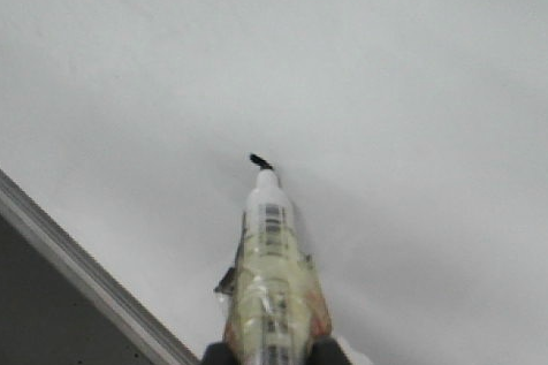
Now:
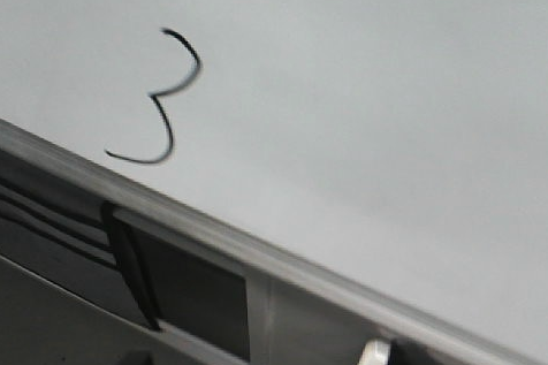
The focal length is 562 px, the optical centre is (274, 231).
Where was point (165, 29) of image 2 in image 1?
[244, 152]
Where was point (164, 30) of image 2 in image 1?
[242, 153]
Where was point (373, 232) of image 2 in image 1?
out of view
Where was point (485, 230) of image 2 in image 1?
out of view
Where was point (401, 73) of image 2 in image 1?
out of view
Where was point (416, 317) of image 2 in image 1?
out of view
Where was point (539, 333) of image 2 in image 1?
out of view
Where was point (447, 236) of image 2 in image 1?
out of view
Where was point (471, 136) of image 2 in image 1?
out of view
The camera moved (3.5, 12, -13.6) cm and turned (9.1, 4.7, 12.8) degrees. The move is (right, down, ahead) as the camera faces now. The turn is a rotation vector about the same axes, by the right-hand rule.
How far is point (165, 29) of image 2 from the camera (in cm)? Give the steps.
Same point in image 1: (244, 152)
Lens distortion: small
With the camera's turn undone = (244, 152) rotated by (-9.1, -4.7, -12.8) degrees = (191, 255)
Parallax in y = 255 − 29 = 226 px
Pixels from centre = 255 − 231 = 24 px
Depth = (focal length × move down − pixels from centre × move ahead) / parallax = (562 × 12 − 24 × (-13.6)) / 226 = (6744 − (-326.4)) / 226 = 7070.4 / 226 = 31.3 cm
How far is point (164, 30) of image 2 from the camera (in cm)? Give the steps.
Same point in image 1: (242, 153)
Lens distortion: small
With the camera's turn undone = (242, 153) rotated by (-9.1, -4.7, -12.8) degrees = (190, 256)
Parallax in y = 256 − 30 = 226 px
Pixels from centre = 256 − 231 = 25 px
Depth = (focal length × move down − pixels from centre × move ahead) / parallax = (562 × 12 − 25 × (-13.6)) / 226 = (6744 − (-340)) / 226 = 7084 / 226 = 31.3 cm
